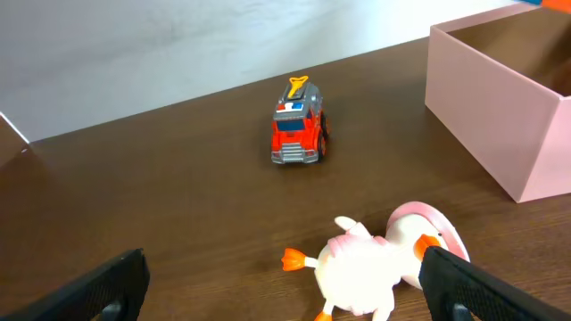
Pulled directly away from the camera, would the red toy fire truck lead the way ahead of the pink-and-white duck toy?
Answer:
Yes
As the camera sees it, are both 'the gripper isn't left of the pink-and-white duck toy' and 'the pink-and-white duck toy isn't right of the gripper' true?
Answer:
No
